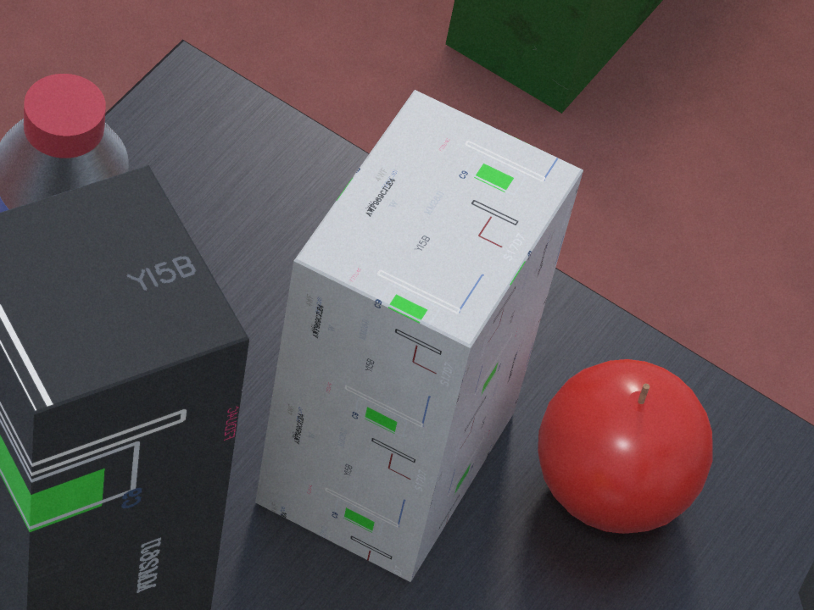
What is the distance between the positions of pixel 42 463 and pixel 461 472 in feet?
0.723

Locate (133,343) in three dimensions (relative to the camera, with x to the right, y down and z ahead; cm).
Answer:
(-8.5, 1.2, 85.6)

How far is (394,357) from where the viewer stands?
0.945 metres

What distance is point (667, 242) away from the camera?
221.8cm

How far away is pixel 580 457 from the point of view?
40.58 inches

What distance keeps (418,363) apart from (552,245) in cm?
7.8

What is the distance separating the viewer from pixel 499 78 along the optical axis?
2299 millimetres

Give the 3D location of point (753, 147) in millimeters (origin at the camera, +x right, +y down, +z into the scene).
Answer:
(287, -130, 2289)

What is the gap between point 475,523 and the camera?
41.93 inches

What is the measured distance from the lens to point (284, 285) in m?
1.121

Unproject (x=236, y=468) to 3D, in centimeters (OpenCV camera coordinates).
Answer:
(-6.6, 6.3, 106.6)

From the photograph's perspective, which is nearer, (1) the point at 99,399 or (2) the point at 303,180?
(1) the point at 99,399

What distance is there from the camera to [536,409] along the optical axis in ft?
3.610

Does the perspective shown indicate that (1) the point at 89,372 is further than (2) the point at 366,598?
No

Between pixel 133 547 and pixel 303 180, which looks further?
pixel 303 180

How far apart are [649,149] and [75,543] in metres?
1.411

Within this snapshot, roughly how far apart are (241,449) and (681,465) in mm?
172

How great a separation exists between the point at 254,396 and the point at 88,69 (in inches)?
47.22

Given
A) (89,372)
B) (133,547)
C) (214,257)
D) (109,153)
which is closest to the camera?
(89,372)

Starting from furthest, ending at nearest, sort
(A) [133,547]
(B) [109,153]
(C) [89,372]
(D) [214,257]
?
(D) [214,257] > (B) [109,153] > (A) [133,547] > (C) [89,372]

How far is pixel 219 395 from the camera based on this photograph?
0.882 metres

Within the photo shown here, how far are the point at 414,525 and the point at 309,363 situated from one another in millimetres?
83

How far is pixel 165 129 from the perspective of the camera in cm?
116.1
